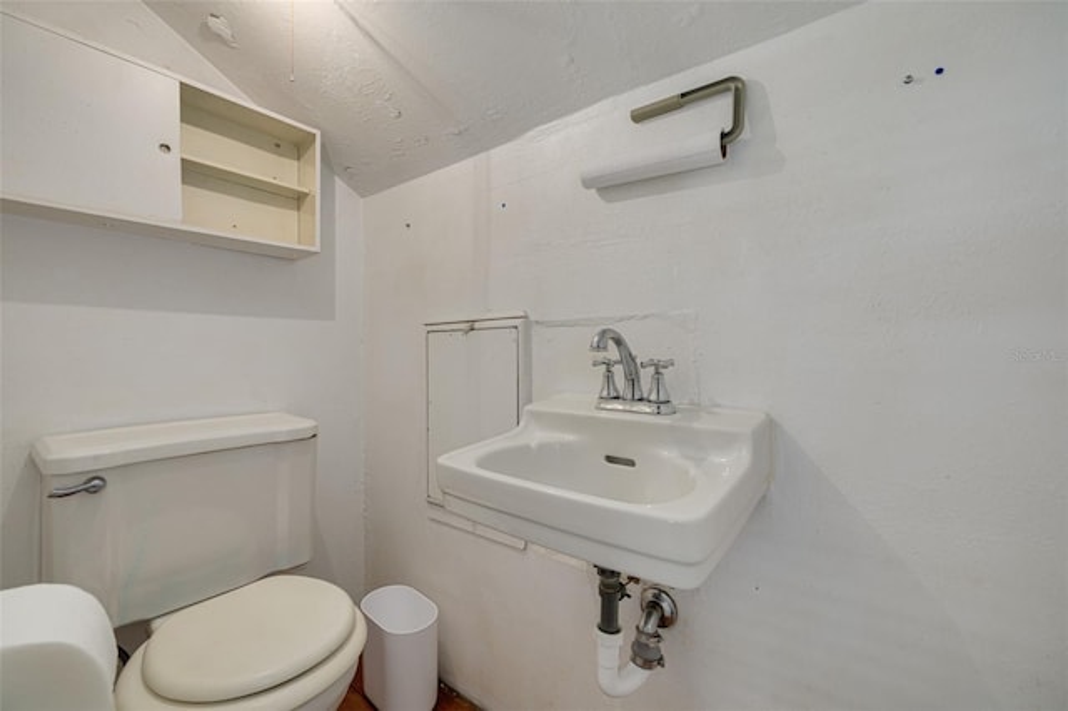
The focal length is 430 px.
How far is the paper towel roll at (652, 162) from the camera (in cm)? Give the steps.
Edges: (582, 185), (722, 147)
Physical size ≈ 29.9 cm
Apparent size = √((722 - 582)² + (185 - 147)²) = 145 px
Distance from the camera = focal length × physical size / apparent size = 430 × 29.9 / 145 = 88.7 cm
